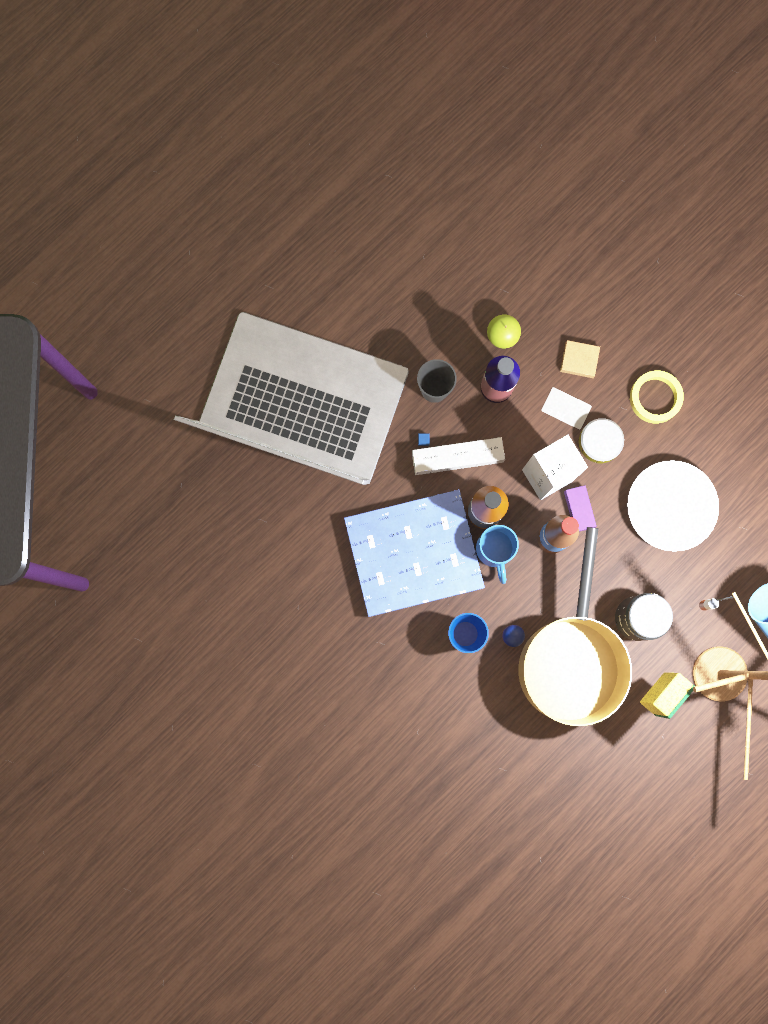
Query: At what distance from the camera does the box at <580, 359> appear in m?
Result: approximately 2.45 meters
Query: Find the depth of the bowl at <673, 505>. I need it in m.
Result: approximately 2.44 meters
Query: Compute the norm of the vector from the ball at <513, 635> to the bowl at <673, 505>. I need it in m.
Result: approximately 0.41 meters
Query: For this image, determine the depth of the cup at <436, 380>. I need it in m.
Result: approximately 2.47 meters
